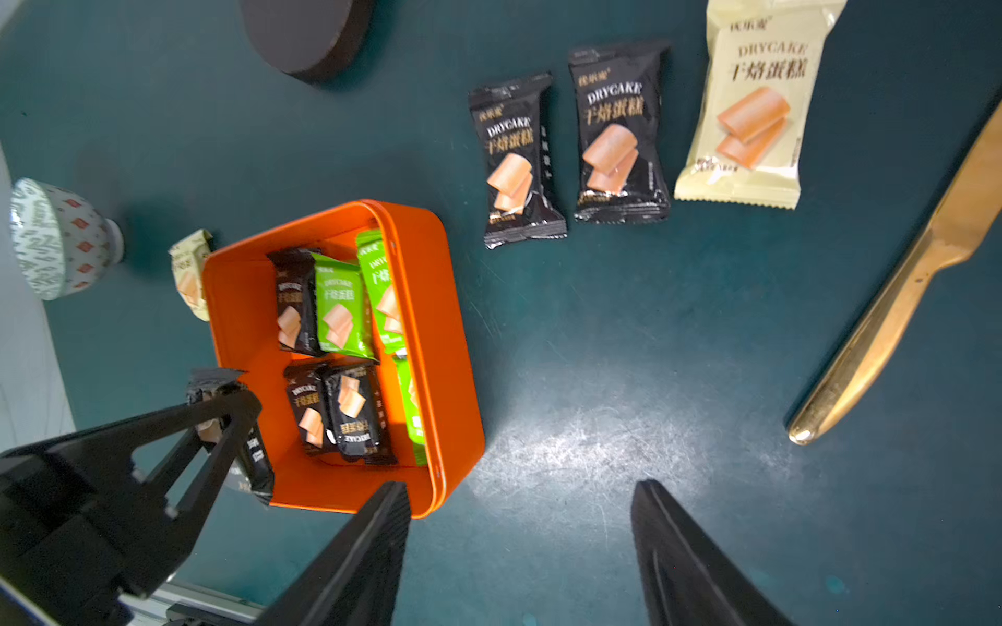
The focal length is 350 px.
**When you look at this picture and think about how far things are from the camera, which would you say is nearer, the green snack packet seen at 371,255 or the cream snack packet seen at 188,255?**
The green snack packet is in front.

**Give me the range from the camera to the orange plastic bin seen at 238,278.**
I'd say 0.291 metres.

